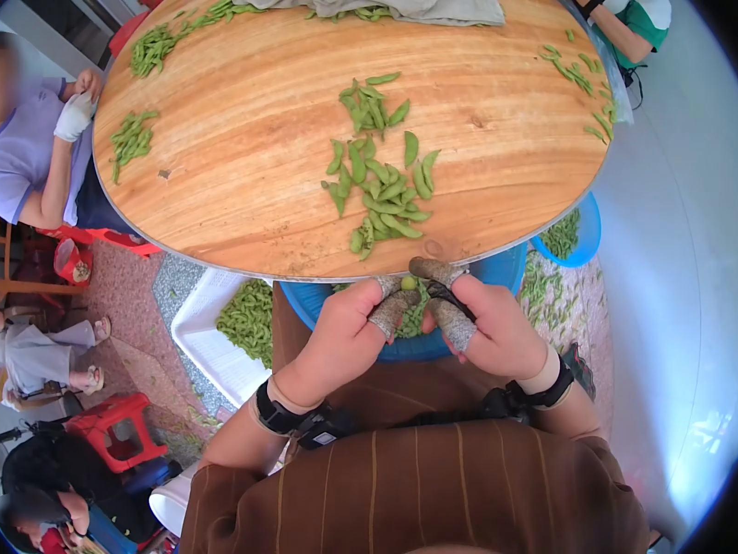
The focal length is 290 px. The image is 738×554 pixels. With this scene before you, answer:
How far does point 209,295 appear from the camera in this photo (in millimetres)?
811

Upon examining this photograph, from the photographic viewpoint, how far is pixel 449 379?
333mm

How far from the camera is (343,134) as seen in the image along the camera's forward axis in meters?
0.300

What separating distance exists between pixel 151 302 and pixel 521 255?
1441 mm

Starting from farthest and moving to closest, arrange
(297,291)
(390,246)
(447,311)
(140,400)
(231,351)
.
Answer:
(140,400)
(231,351)
(297,291)
(390,246)
(447,311)

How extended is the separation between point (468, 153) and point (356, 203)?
0.486 ft

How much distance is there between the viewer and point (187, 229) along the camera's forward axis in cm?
29.4

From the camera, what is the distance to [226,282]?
0.840 metres

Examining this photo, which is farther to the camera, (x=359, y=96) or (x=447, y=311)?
(x=359, y=96)

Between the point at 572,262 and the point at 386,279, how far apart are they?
4.042 ft

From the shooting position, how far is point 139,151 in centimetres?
29.6

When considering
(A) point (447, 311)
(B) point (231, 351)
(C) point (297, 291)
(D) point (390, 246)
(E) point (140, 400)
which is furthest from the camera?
(E) point (140, 400)

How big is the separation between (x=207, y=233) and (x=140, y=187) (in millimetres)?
162

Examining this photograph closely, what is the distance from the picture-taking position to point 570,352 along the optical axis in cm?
104.0

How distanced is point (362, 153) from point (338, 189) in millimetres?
57

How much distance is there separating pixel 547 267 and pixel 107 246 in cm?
220.7

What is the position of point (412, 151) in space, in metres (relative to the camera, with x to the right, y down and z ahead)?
(0.051, -0.139, 0.292)

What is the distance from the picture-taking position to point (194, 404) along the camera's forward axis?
104.7 centimetres

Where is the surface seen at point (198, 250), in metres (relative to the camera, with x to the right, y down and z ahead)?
(-0.203, -0.031, 0.295)

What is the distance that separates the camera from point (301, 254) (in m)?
0.293

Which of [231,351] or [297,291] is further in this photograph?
[231,351]

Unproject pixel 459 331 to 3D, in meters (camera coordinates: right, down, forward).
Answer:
(0.073, 0.044, 0.219)

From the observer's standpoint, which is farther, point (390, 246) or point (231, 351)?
point (231, 351)
